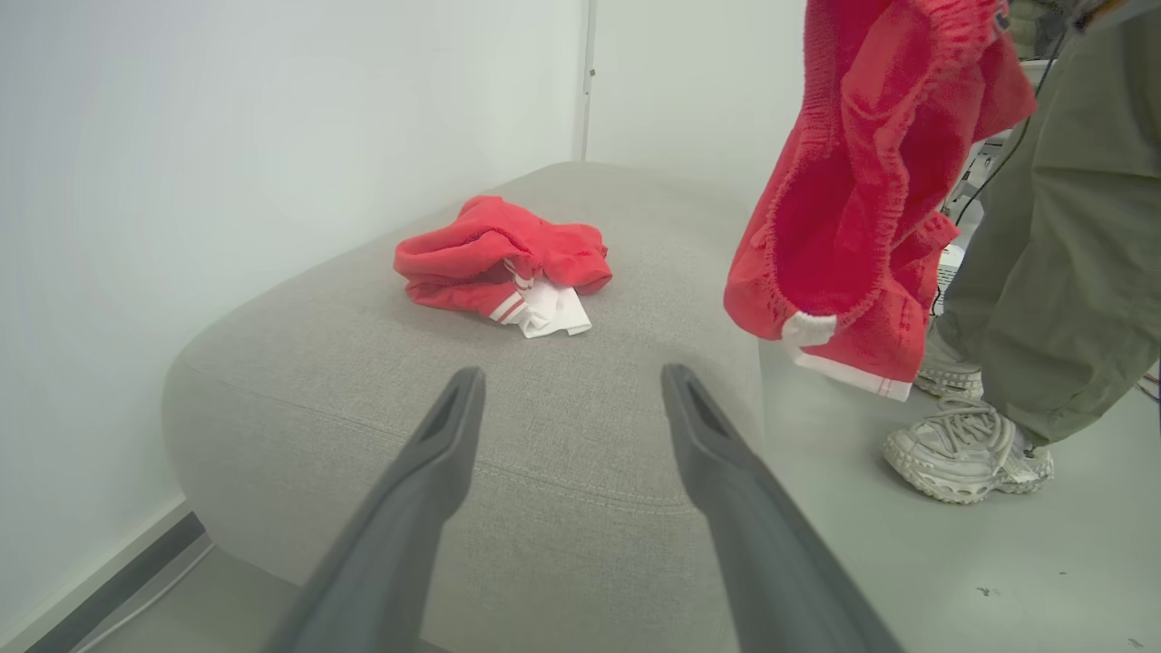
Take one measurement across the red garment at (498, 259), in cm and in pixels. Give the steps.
Actual size ≈ 18.7 cm
Opposite edges: (408, 239), (604, 284)
Size in the image = √((604 − 408)² + (284 − 239)²) = 201 px
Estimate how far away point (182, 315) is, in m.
0.519
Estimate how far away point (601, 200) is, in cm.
76.1
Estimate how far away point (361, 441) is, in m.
0.328
